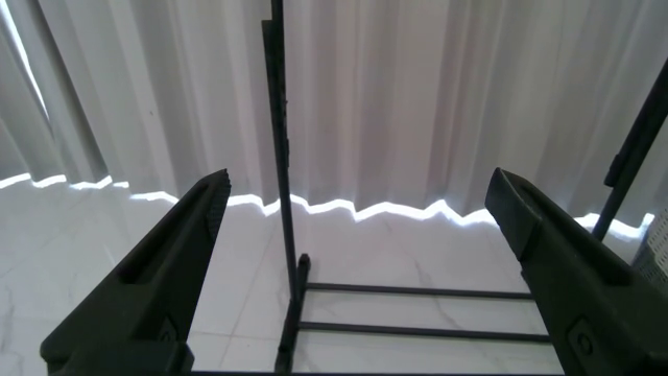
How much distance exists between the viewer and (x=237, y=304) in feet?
3.198

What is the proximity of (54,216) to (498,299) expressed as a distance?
1.599 meters

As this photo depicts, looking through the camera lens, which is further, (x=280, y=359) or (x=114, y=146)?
(x=114, y=146)

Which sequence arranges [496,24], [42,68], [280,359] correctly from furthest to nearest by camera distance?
[42,68] → [496,24] → [280,359]

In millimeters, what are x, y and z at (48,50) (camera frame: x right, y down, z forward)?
(-1038, -508, 1244)

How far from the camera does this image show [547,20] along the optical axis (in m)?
1.026

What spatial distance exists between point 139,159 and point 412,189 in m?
1.150

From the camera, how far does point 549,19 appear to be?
102.3 cm

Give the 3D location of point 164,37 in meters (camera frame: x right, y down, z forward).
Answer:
(-0.578, -0.527, 1.178)

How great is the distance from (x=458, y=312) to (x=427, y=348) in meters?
0.161

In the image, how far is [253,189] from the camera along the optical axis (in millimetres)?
1378

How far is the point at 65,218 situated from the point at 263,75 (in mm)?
936

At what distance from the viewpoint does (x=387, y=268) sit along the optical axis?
3.634ft

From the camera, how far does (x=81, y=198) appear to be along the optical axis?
1.401 meters

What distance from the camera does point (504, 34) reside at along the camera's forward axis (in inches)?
41.63

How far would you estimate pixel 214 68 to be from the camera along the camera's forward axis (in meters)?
1.197

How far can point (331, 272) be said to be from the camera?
3.599 ft

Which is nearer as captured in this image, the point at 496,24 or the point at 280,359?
the point at 280,359

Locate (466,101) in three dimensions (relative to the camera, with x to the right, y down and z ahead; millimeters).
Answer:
(475, -304, 1190)

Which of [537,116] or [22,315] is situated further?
[537,116]

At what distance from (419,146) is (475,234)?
384 millimetres

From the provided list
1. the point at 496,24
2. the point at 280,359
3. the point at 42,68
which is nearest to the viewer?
the point at 280,359

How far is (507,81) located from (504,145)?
0.233 m
